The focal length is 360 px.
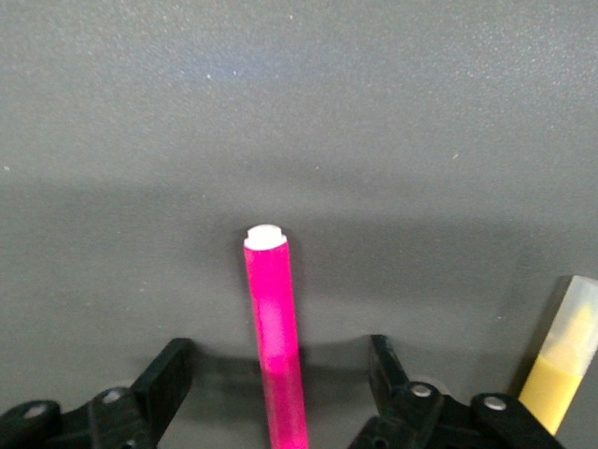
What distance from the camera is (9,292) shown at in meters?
0.14

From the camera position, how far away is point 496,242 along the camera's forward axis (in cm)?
13.8

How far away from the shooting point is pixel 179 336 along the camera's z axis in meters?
0.15

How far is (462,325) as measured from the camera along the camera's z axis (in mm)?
147

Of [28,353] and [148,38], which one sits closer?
[148,38]

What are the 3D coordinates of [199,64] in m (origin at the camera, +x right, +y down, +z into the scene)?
(-0.035, -0.056, 0.123)

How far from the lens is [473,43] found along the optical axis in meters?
0.12

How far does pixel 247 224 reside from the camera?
136 millimetres

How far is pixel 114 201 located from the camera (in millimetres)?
134

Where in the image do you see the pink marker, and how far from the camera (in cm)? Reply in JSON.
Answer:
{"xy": [275, 337], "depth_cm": 13.5}

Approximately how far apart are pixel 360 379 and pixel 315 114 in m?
0.11

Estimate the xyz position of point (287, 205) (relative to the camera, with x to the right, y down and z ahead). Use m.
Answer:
(-0.005, -0.009, 0.135)

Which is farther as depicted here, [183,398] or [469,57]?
[183,398]

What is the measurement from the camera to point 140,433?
0.281ft

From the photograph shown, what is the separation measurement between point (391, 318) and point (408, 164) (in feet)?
0.20

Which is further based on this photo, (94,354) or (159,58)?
(94,354)

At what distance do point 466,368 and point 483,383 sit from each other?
0.01 m

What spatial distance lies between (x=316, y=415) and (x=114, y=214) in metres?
0.12
